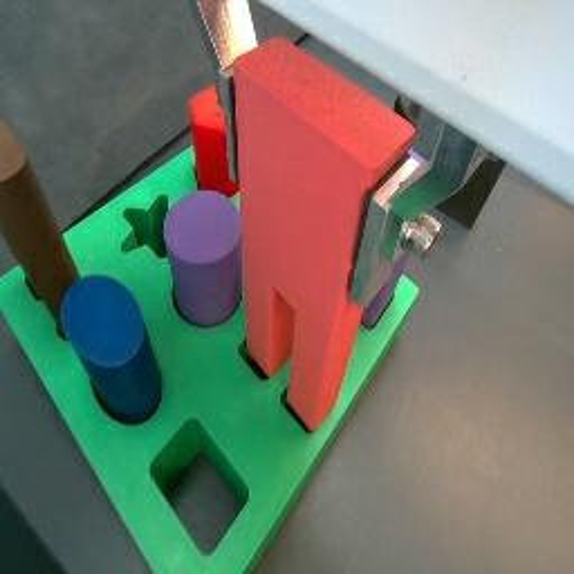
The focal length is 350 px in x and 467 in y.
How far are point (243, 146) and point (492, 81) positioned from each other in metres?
0.09

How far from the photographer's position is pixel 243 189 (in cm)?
15.1

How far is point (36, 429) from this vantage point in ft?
0.83

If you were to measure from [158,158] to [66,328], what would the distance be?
0.26 metres

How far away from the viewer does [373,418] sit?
0.28 m

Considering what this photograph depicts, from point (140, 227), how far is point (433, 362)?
275 mm

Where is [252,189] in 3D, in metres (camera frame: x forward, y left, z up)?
(0.146, 0.012, 0.031)

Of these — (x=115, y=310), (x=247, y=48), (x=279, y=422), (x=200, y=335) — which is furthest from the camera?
(x=200, y=335)

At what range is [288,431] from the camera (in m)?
0.22

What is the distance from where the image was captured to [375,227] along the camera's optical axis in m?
0.10

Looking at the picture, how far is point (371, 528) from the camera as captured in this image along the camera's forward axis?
242mm

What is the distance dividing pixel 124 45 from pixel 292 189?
349mm

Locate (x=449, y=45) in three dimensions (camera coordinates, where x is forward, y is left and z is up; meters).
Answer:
(0.065, -0.032, 0.034)

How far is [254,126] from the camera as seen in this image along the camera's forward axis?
0.13m

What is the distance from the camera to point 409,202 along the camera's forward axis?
0.321ft

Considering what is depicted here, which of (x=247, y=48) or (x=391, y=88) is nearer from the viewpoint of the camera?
(x=247, y=48)

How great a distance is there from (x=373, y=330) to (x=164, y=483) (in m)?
0.17

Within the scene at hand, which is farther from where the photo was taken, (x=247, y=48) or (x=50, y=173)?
(x=50, y=173)

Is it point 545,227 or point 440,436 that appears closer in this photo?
point 440,436

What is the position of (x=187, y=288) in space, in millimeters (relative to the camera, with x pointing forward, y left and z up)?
(225, 60, 1)

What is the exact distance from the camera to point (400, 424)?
0.28m

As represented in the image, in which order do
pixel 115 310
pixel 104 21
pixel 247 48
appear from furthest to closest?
pixel 104 21, pixel 115 310, pixel 247 48

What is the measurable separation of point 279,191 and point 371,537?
0.650ft
